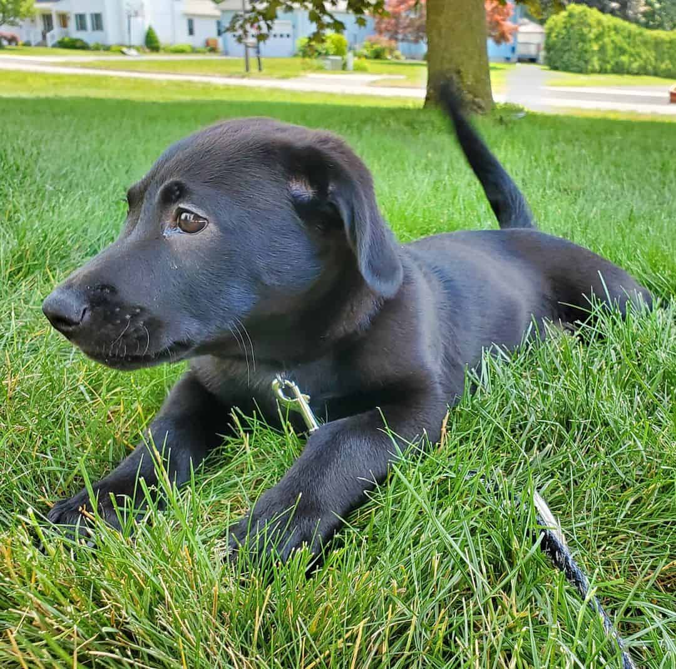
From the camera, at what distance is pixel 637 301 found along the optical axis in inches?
97.7

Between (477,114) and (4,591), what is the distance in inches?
349

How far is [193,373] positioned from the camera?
1862 mm

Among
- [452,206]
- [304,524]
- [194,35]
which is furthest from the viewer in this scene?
[194,35]

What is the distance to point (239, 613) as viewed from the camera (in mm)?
1082

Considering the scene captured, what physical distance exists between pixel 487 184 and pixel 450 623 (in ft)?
6.91

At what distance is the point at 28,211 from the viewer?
10.5 feet

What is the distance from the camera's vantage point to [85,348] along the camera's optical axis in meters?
1.43

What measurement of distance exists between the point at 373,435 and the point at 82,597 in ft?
2.34

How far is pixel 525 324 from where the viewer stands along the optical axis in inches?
91.3

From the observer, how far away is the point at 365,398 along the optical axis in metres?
1.69

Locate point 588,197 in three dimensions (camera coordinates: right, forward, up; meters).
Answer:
(1.58, 4.34, 0.86)

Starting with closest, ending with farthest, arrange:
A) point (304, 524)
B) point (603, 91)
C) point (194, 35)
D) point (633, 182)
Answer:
point (304, 524) < point (633, 182) < point (603, 91) < point (194, 35)

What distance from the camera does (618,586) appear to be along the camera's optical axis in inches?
49.7

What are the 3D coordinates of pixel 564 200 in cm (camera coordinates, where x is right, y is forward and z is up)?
(136, 413, 80)

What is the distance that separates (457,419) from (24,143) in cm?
469

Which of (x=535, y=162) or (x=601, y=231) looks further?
(x=535, y=162)

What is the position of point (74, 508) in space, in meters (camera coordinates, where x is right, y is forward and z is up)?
(-0.56, 1.46, -0.37)

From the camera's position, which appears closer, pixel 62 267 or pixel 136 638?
pixel 136 638

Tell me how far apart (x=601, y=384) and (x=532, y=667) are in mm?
941

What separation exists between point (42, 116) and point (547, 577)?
9.08 meters

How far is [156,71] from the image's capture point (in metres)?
24.0

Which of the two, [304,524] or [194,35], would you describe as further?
[194,35]
